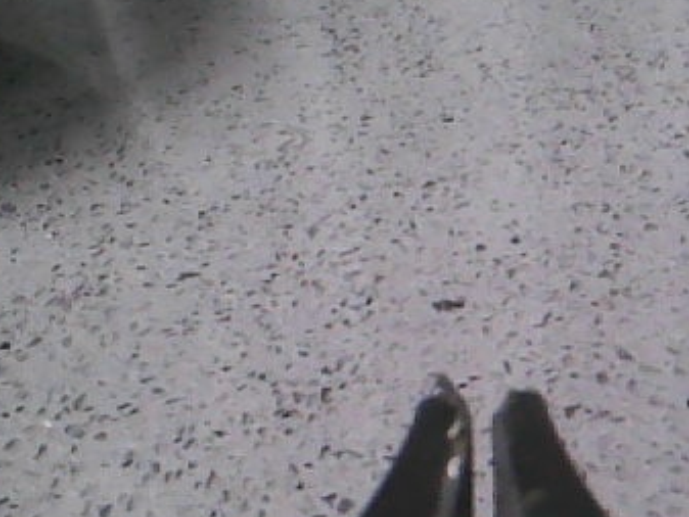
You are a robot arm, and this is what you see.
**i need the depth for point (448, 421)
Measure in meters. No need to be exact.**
Roughly 0.11 m from the viewpoint.

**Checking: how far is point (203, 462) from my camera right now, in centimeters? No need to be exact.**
About 18 cm.

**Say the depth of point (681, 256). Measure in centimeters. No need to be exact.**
The depth is 20 cm.

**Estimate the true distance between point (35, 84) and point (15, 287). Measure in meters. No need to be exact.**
Looks like 0.09 m.

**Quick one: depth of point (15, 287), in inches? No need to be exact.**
The camera is 9 in from point (15, 287).

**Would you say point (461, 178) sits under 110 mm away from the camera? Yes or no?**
No

